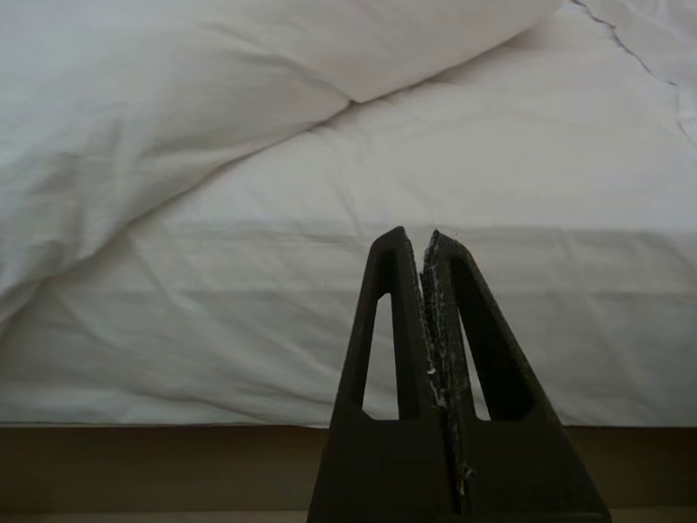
In terms of distance to the camera, which is greater: pixel (x=145, y=506) or the mattress at (x=606, y=324)?
pixel (x=145, y=506)
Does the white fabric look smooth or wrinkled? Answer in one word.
Wrinkled
Length of the straight line joining the mattress at (x=606, y=324) and pixel (x=363, y=70)? Roughly is fine. Don't use digits.
thirteen inches
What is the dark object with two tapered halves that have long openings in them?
A gripper
Depth to pixel (x=199, y=46), please. Roughly is fine. Don't use digits.
eighteen inches
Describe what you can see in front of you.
I see part of a bed with white bedding, including a puffy white piece lying across the upper left. My black gripper points toward it with its two fingers close together, and a brown strip runs below the edge of the bed.
